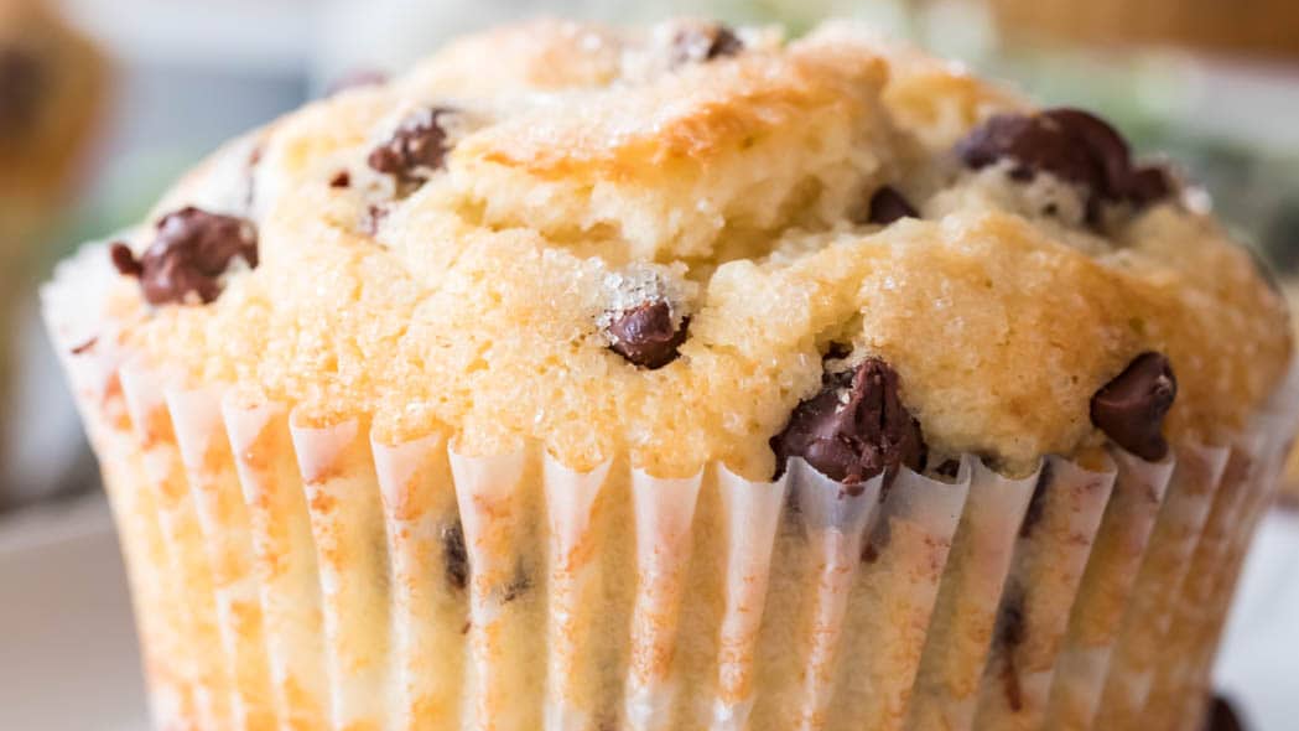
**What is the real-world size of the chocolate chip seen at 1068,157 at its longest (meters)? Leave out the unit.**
0.013

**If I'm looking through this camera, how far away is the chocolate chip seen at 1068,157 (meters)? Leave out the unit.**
0.236

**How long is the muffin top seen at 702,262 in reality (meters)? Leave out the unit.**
0.068

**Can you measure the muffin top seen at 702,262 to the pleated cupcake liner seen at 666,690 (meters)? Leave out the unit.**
0.024

